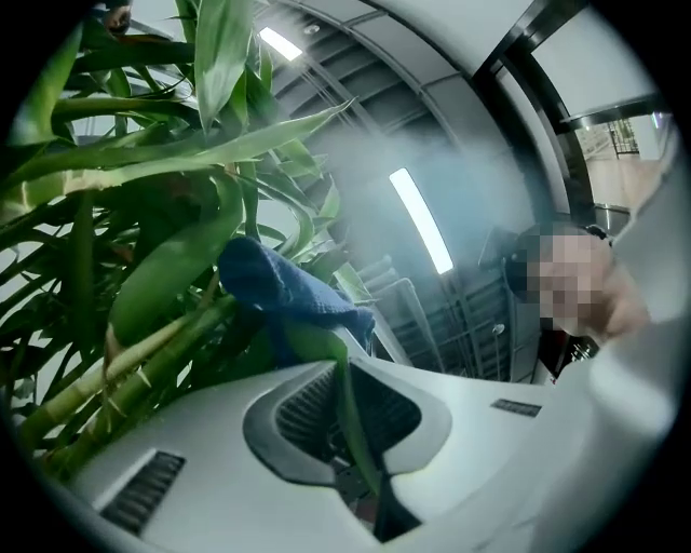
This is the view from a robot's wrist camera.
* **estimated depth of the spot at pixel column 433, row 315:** 2.23m.
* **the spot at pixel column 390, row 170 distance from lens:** 1.68m.
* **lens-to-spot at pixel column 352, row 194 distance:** 1.88m.
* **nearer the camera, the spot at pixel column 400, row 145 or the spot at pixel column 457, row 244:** The spot at pixel column 400, row 145.
